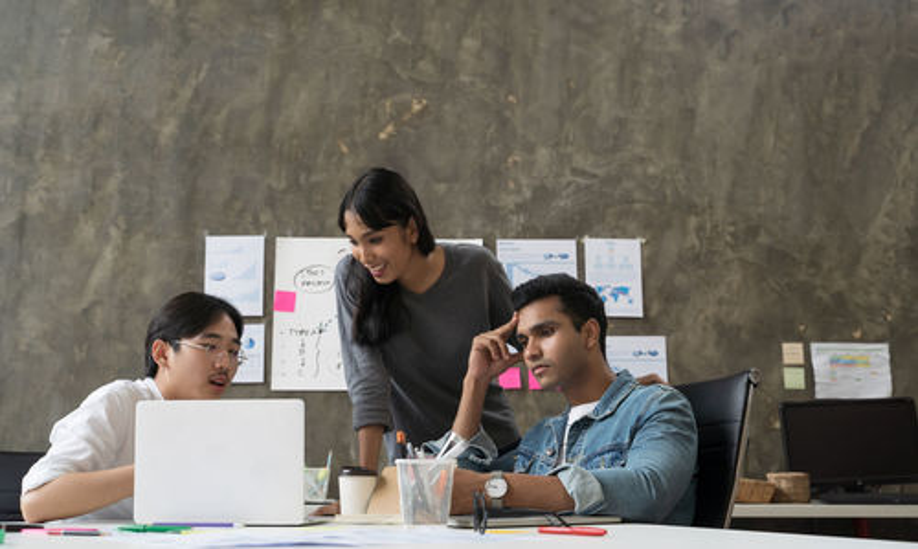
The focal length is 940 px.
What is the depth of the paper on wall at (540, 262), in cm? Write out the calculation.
Edges: (497, 258), (577, 258)
Actual size parallel to the image plane ≈ 30.1 cm
Size in the image = 577 - 497 = 80 px
Distance from the camera = focal length × actual size / size in the image = 940 × 30.1 / 80 = 353.7 cm
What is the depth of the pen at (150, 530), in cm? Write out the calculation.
Edges: (119, 528), (189, 529)
Actual size parallel to the image plane ≈ 8.4 cm
Size in the image = √((189 - 119)² + (529 - 528)²) = 70 px
Distance from the camera = focal length × actual size / size in the image = 940 × 8.4 / 70 = 112.8 cm
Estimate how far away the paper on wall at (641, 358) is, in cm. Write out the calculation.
Edges: (607, 358), (667, 358)
Actual size parallel to the image plane ≈ 22.4 cm
Size in the image = 667 - 607 = 60 px
Distance from the camera = focal length × actual size / size in the image = 940 × 22.4 / 60 = 350.9 cm
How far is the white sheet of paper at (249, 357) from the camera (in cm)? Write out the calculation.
Edges: (249, 323), (249, 384)
Actual size parallel to the image plane ≈ 22.1 cm
Size in the image = 384 - 323 = 61 px
Distance from the camera = focal length × actual size / size in the image = 940 × 22.1 / 61 = 340.6 cm
